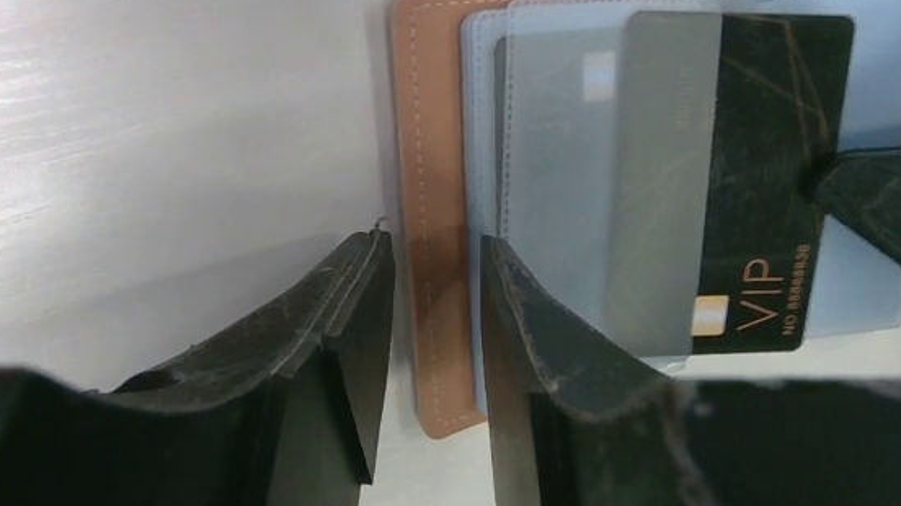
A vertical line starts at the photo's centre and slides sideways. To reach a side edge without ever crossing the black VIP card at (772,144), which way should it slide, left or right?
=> left
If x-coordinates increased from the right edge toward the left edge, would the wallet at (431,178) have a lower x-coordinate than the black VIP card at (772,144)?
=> no
